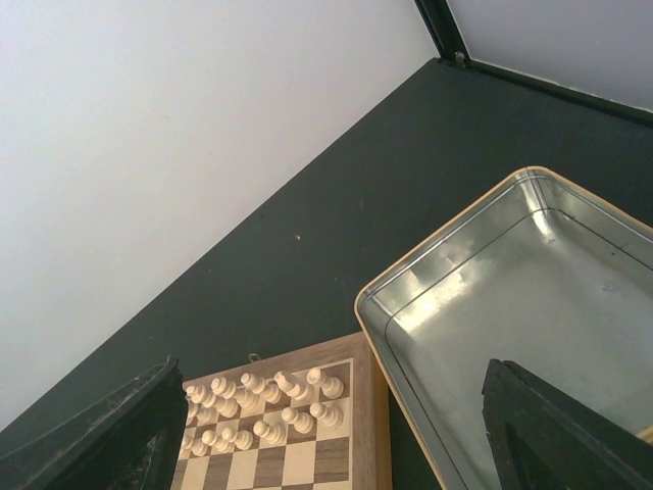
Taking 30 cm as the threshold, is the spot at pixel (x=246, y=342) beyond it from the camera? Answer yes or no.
yes

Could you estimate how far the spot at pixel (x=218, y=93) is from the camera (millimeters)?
570 mm

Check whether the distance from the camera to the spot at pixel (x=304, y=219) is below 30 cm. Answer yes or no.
no

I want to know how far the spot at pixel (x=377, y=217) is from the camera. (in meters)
0.464 m

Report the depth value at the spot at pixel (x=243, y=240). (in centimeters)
62.6 cm

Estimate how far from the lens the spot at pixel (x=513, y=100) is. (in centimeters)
44.8 cm

